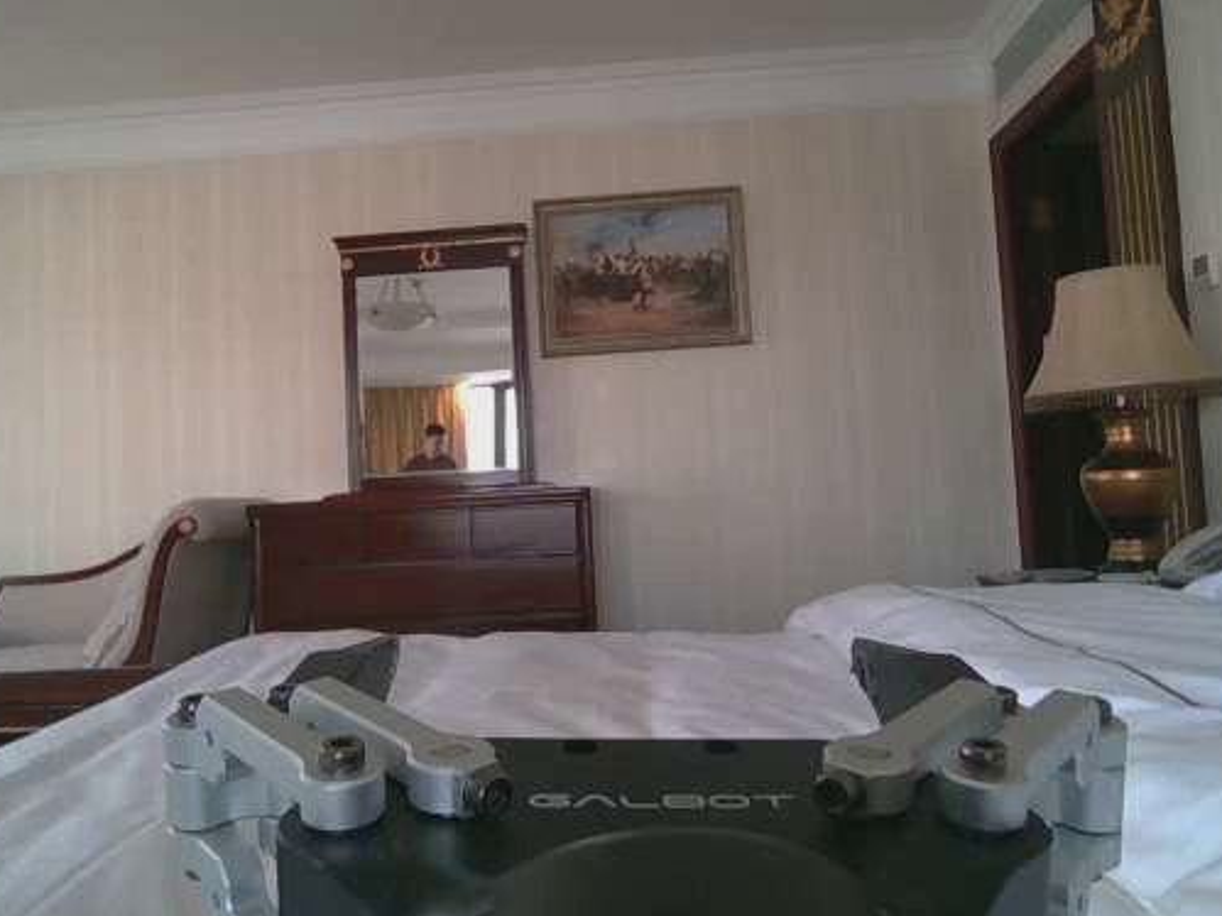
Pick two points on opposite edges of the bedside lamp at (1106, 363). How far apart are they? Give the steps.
Physical span ≈ 57.9 cm
Edge pixels: (1063, 278), (1175, 498)
Apparent span = √((1175 − 1063)² + (498 − 278)²) = 247 px
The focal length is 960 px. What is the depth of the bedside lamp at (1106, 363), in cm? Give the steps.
Depth = focal length × physical span / apparent span = 960 × 57.9 / 247 = 225.0 cm
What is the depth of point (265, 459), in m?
3.682
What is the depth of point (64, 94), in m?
3.605
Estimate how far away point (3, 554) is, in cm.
370.1
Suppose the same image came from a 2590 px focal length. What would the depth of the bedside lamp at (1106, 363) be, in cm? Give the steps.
Depth = focal length × physical span / apparent span = 2590 × 57.9 / 247 = 607.1 cm
